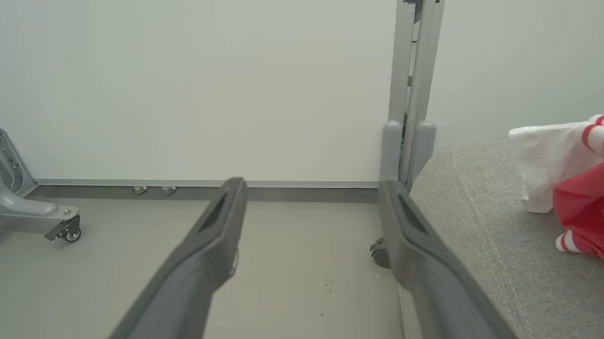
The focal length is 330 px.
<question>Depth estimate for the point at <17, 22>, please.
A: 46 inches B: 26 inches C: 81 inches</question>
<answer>B</answer>
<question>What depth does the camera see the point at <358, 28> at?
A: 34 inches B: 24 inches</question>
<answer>B</answer>
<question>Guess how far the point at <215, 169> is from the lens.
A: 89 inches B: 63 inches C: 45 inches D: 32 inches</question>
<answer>D</answer>
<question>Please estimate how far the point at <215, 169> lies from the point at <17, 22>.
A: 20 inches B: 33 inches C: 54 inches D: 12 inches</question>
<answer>A</answer>
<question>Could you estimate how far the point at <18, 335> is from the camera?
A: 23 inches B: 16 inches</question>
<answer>A</answer>
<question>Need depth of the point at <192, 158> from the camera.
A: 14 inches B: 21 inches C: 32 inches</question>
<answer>C</answer>
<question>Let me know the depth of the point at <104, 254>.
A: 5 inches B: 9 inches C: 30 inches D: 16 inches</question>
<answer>C</answer>
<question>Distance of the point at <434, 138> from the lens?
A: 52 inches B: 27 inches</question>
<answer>B</answer>
